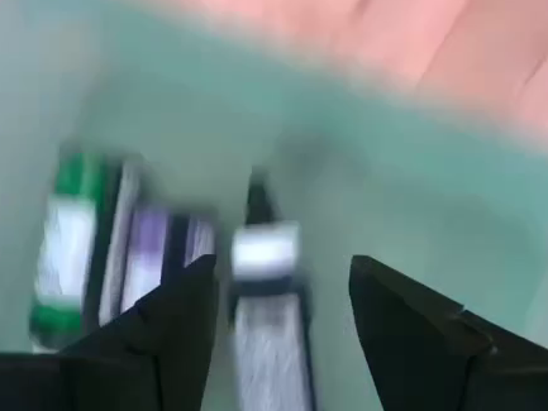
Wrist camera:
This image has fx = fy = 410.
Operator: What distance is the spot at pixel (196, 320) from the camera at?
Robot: 78mm
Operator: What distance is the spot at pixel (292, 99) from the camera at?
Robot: 194mm
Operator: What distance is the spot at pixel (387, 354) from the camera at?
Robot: 85mm
